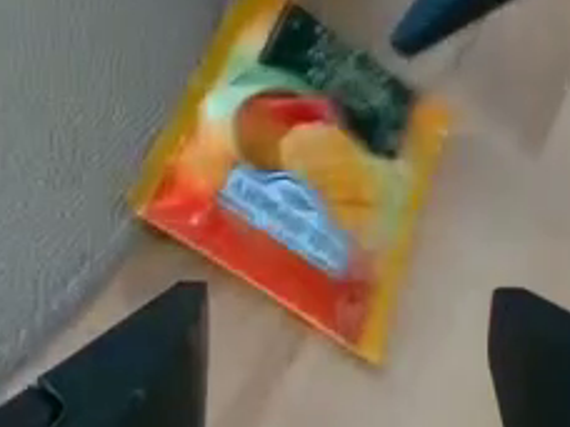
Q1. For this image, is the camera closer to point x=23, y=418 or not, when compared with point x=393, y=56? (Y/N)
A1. Y.

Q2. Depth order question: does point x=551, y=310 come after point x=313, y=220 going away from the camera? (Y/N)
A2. N.

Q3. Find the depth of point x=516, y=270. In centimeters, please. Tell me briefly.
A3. Point x=516, y=270 sits 21.4cm from the camera.

